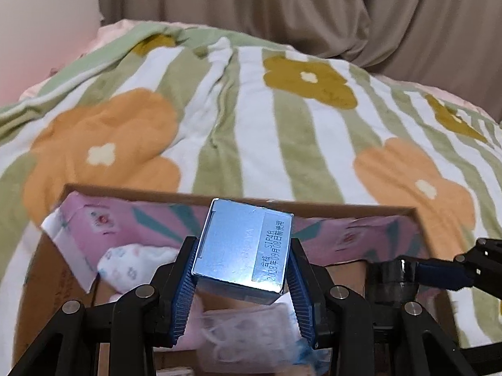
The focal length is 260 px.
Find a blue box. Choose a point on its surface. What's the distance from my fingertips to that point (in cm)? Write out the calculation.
Where the fingertips would meet: pixel (242, 245), depth ≈ 13.1 cm
Blue box: pixel (241, 260), depth ≈ 9.6 cm
Forward = object depth − fingertip depth = 9.6 − 13.1 = -3.5 cm
Right of the fingertips ≈ 0.0 cm
Down from the fingertips ≈ -0.3 cm
Total distance = √(forward² + right² + down²) = √((-3.5)² + 0.0² + (-0.3)²) = 3.5 cm
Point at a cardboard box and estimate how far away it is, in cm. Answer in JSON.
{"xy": [52, 284], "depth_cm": 14.1}
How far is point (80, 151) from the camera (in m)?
0.29
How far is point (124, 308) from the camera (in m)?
0.07
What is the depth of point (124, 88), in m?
0.38
